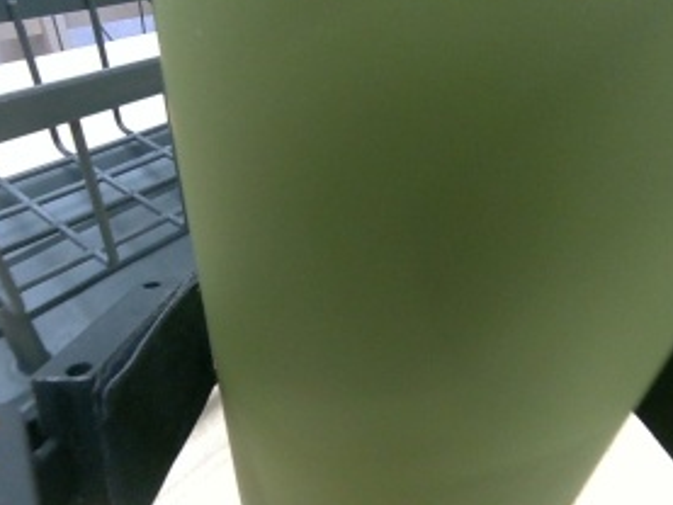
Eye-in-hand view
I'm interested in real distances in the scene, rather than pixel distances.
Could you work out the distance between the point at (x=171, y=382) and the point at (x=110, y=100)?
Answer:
Roughly 83mm.
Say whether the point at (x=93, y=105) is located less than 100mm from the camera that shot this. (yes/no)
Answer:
No.
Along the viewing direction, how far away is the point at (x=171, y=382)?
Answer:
Roughly 78mm.
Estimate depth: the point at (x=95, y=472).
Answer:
Roughly 66mm.
